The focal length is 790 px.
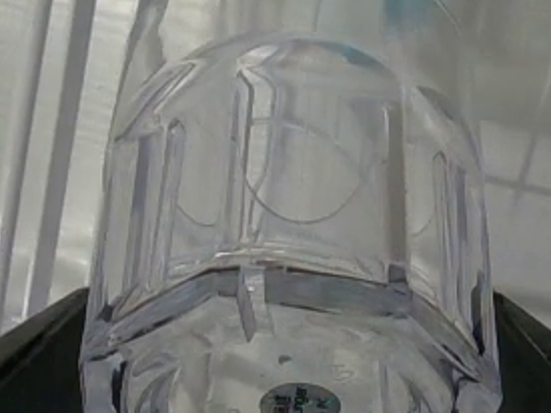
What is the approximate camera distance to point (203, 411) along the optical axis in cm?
12.4

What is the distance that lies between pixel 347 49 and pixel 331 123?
0.02m

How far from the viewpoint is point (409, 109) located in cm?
13.4

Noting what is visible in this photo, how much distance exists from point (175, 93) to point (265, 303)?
43 millimetres

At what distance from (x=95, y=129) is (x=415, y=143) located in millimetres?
214

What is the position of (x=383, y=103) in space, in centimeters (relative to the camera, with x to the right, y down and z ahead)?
(1.8, -1.7, 13.1)

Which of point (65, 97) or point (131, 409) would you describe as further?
point (65, 97)

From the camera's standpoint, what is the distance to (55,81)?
1.046 feet

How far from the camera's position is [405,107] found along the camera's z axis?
13.3cm

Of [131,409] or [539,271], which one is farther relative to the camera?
[539,271]

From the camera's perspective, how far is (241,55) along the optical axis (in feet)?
0.44

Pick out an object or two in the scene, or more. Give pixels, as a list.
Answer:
- clear glass (289,279)

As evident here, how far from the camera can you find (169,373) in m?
0.12

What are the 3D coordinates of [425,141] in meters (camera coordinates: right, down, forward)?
(0.025, -0.011, 0.132)

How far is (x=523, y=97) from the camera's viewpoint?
0.29 metres

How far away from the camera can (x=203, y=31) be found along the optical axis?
0.465ft

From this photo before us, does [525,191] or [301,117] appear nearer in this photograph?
[301,117]

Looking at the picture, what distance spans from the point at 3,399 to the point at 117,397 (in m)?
0.02
